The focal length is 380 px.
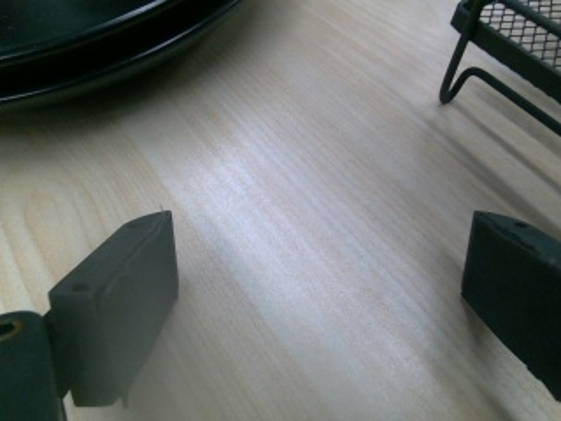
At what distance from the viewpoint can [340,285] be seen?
0.103 meters

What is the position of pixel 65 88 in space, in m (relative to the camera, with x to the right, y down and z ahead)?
(-0.059, -0.033, 0.104)

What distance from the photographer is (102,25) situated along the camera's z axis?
0.099 metres

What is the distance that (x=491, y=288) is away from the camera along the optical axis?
3.14 inches

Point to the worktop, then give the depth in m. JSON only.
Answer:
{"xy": [311, 158], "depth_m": 0.124}

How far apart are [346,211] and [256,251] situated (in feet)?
0.096

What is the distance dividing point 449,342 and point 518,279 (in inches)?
1.22

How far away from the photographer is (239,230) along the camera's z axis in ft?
0.368

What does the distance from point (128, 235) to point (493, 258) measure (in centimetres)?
7.4

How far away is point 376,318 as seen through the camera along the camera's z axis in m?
0.099

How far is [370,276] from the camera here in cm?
10.4

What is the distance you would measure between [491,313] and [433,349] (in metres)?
0.020

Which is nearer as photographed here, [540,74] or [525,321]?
[525,321]

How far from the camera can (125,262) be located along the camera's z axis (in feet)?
0.211

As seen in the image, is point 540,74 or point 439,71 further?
point 439,71

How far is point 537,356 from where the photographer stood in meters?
0.068

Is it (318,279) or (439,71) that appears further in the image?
(439,71)

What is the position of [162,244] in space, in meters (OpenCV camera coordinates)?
(-0.024, 0.007, 0.078)
